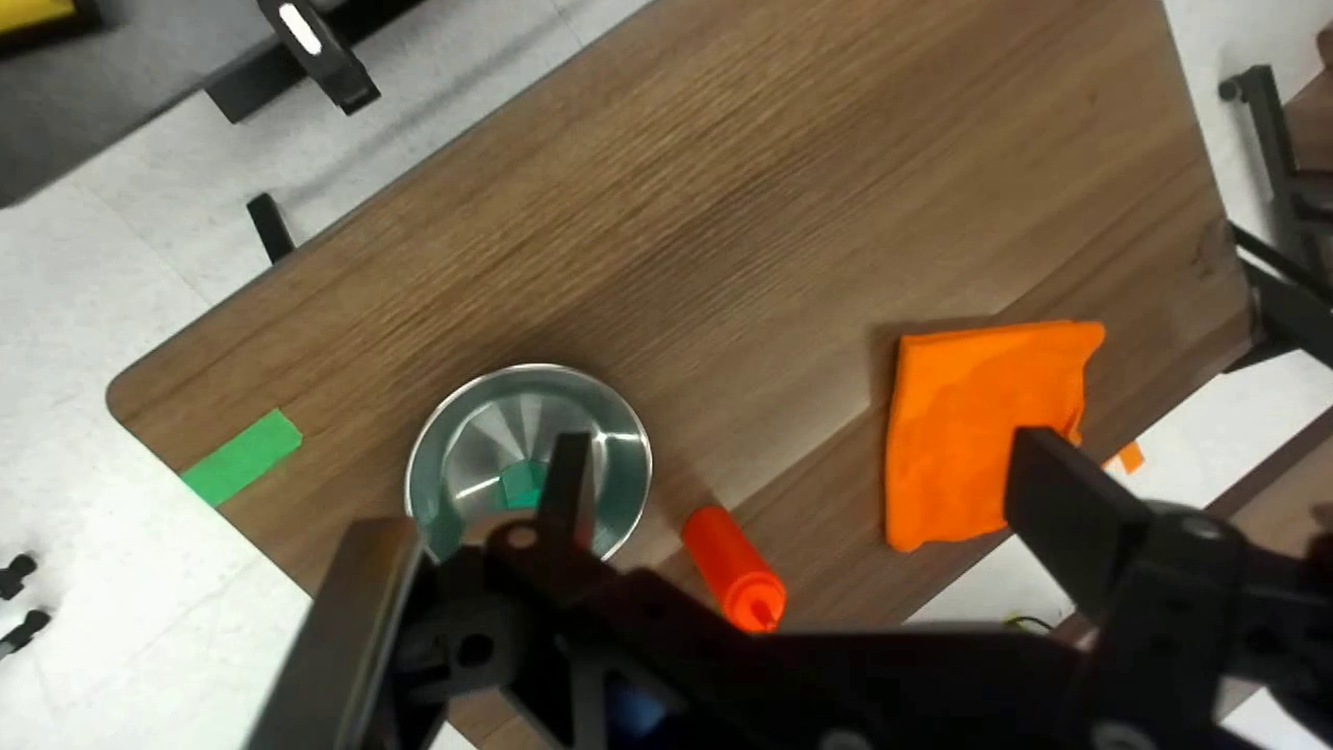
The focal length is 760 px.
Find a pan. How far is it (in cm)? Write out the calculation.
Position in the image: (480, 423)
Edges: (407, 462), (653, 461)
Span in pixels = sqrt((653 - 407)**2 + (462 - 461)**2) = 246 px
Physical span ~ 13.2 cm
Distance from the camera = focal length * physical span / span in pixels = 760 * 13.2 / 246 = 40.8 cm
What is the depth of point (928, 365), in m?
0.489
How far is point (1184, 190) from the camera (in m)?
0.519
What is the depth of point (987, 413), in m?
0.521
